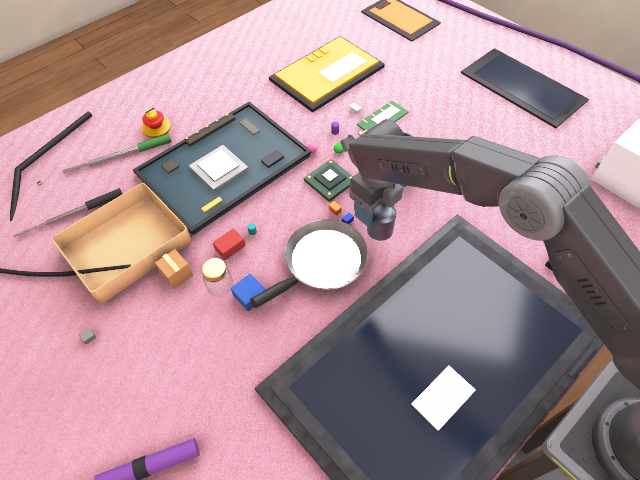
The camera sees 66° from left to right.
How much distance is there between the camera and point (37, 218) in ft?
3.635

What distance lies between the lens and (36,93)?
99.46 inches

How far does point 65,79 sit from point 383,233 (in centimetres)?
231.5

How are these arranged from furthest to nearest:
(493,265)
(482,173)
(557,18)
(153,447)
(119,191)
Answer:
(557,18) > (119,191) > (493,265) > (153,447) > (482,173)

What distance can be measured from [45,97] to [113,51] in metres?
0.452

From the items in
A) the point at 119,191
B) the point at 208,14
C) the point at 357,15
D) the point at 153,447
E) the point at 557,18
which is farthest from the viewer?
the point at 208,14

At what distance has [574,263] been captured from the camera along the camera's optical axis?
54.7 cm

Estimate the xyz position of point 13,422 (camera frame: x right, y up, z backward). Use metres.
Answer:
(-0.530, -0.316, -0.860)

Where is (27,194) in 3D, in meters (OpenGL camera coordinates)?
(-0.676, 0.105, -1.147)

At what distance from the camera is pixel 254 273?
3.341ft

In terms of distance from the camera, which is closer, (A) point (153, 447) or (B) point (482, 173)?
(B) point (482, 173)

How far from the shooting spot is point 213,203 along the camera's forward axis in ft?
3.617

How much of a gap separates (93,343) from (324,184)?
57.4 centimetres

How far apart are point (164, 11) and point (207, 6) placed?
25.2 cm

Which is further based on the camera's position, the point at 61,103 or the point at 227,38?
the point at 61,103

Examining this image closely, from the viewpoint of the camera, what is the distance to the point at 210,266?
948mm

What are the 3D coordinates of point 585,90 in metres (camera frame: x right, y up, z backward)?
(0.702, 0.395, -1.314)

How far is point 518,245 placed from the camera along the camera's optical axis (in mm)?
1045

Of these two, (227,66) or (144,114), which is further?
(227,66)

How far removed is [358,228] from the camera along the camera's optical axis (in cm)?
107.7

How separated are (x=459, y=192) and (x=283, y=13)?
3.743ft

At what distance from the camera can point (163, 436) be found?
84.2 centimetres

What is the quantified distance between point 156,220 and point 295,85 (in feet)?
1.701
